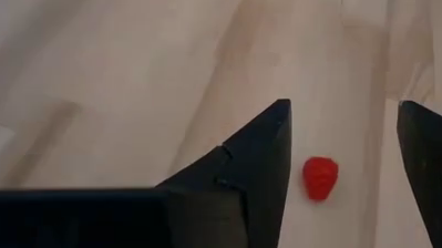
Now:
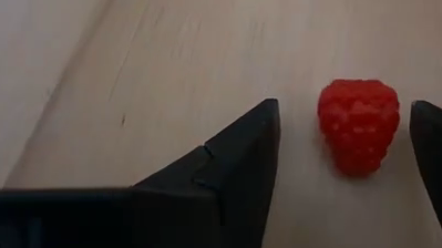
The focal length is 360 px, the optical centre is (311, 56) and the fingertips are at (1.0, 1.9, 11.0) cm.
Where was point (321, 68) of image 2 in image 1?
[306, 147]
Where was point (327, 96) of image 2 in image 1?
[307, 164]
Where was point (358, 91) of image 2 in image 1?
[322, 163]
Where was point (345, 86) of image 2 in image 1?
[316, 160]
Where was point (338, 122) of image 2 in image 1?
[311, 176]
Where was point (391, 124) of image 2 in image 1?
[335, 177]
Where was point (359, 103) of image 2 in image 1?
[322, 168]
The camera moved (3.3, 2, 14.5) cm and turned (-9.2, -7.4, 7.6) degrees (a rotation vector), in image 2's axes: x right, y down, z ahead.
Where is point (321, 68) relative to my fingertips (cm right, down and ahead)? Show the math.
Same point in image 1: (306, 147)
Lens distortion: small
With the camera's turn undone = (306, 147) rotated by (9.2, 7.4, -7.6) degrees = (360, 85)
Shift in x = 360 - 321 = 39 px
Pixels from centre = 360 - 311 = 49 px
Depth = (focal length · move right - pixels from centre · move ahead) / shift = (360 · 3.3 - 49 · 14.5) / 39 = (1188 - 710.5) / 39 = 477.5 / 39 = 12.2 cm
Right of the camera = (x - centre x) · depth / focal length = (321 - 311) · 12.2 / 360 = 0.3 cm
Down from the camera = (y - centre y) · depth / focal length = (68 - 56) · 12.2 / 360 = 0.4 cm
Offset = (right, down, depth) - fingertips = (0.3, 0.4, 12.2) - (1.0, 1.9, 11.0) = (-0.7, -1.5, 1.2) cm
If I closed now, would that point be between the fingertips? no
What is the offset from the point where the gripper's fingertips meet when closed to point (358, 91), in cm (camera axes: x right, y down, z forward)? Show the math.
Same point in image 1: (322, 163)
Lens distortion: small
With the camera's turn undone = (322, 163) rotated by (9.2, 7.4, -7.6) degrees = (378, 98)
Shift in x = 378 - 358 = 20 px
Pixels from centre = 378 - 311 = 67 px
Depth = (focal length · move right - pixels from centre · move ahead) / shift = (360 · 3.3 - 67 · 14.5) / 20 = (1188 - 971.5) / 20 = 216.5 / 20 = 10.8 cm
Right of the camera = (x - centre x) · depth / focal length = (358 - 311) · 10.8 / 360 = 1.4 cm
Down from the camera = (y - centre y) · depth / focal length = (91 - 56) · 10.8 / 360 = 1.1 cm
Offset = (right, down, depth) - fingertips = (1.4, 1.1, 10.8) - (1.0, 1.9, 11.0) = (0.4, -0.8, -0.2) cm
If I closed now, would that point be between the fingertips? yes
